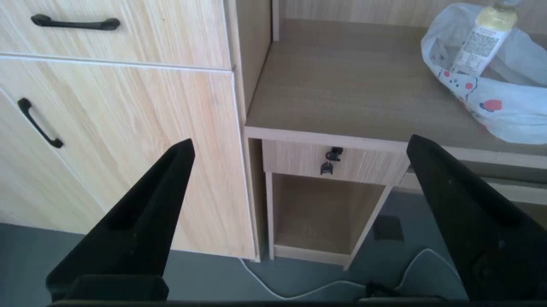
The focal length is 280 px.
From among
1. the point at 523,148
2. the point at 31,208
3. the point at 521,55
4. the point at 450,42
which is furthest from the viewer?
the point at 31,208

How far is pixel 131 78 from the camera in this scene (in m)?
0.44

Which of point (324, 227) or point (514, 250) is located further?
point (324, 227)

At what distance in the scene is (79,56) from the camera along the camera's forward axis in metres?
0.43

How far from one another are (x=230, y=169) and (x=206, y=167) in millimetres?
53

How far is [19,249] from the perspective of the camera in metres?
1.00

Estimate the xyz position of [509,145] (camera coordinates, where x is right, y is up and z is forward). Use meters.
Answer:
(0.397, 0.029, 0.470)

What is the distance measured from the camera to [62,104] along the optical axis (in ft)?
1.65

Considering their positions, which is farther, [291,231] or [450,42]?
[291,231]

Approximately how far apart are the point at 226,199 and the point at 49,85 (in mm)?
406

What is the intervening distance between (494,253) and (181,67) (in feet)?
1.41

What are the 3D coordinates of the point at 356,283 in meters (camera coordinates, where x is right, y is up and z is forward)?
(0.285, -0.420, 0.965)

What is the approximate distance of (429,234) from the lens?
3.496ft

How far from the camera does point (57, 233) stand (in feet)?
3.41

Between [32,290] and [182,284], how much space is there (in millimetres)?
484

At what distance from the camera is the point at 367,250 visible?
103.4 centimetres

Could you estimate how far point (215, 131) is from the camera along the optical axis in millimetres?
510
